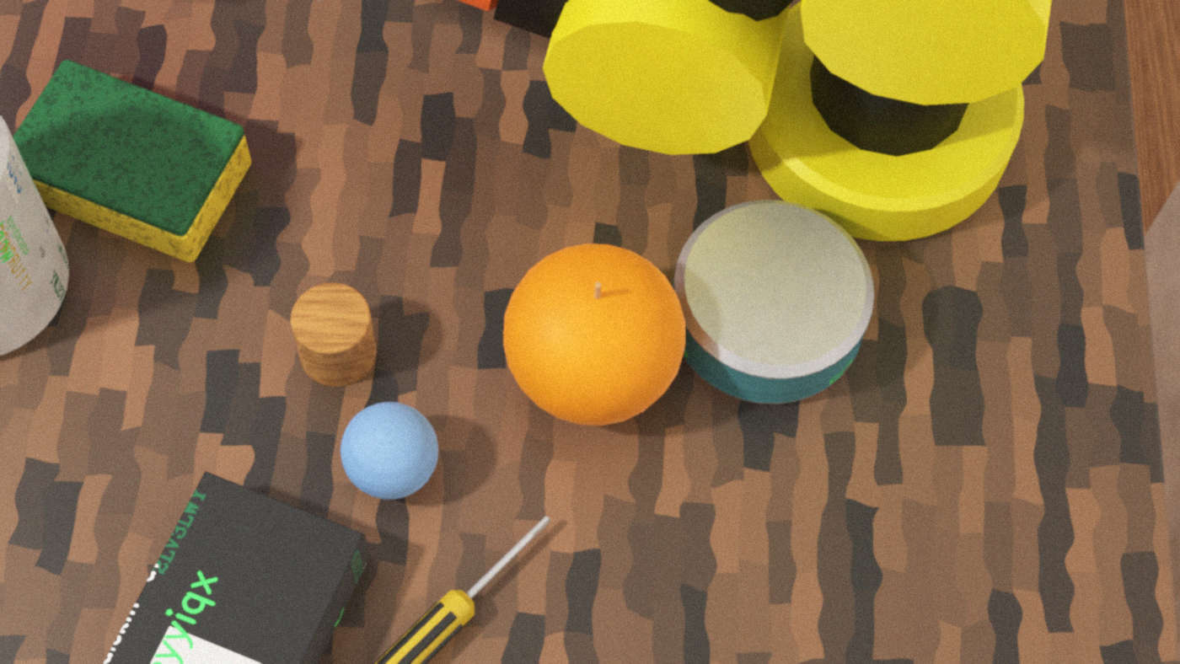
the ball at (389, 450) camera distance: 74 centimetres.
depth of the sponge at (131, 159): 80 centimetres.
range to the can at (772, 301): 78 centimetres.
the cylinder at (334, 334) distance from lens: 77 centimetres.
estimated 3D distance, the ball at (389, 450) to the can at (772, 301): 17 centimetres.
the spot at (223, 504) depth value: 74 centimetres.
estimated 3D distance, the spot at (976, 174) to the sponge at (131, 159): 37 centimetres.
